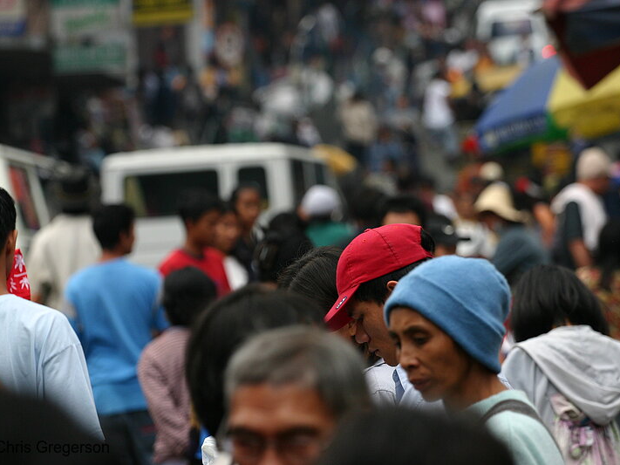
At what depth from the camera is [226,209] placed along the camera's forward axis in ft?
49.4

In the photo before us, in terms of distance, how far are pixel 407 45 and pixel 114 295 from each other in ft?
173

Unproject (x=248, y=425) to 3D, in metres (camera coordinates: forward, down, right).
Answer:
(4.21, 0.35, -0.11)

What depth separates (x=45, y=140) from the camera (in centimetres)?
3814

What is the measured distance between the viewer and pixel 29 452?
348 cm

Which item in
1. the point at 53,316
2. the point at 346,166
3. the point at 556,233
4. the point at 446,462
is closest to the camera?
the point at 446,462

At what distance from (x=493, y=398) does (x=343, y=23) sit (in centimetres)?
6355

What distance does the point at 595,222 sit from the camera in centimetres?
1899

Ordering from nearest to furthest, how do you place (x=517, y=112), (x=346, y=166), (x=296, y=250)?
(x=296, y=250) → (x=517, y=112) → (x=346, y=166)

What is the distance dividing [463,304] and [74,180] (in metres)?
11.8

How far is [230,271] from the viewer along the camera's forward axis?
16065 millimetres

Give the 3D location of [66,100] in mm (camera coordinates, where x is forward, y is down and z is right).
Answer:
(39860, -2239, -4136)

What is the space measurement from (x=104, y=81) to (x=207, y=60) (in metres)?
17.0

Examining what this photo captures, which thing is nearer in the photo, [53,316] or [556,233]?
[53,316]

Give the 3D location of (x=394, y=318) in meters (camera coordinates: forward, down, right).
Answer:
(5.76, 0.21, 0.21)

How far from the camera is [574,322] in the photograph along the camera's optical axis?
29.1ft

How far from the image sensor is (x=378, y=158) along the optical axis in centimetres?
4862

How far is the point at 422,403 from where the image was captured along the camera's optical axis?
680 centimetres

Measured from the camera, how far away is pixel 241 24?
69.4m

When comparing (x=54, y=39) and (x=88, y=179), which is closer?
(x=88, y=179)

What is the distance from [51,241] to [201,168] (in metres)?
7.94

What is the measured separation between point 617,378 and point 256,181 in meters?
15.9

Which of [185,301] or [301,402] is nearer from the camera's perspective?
[301,402]
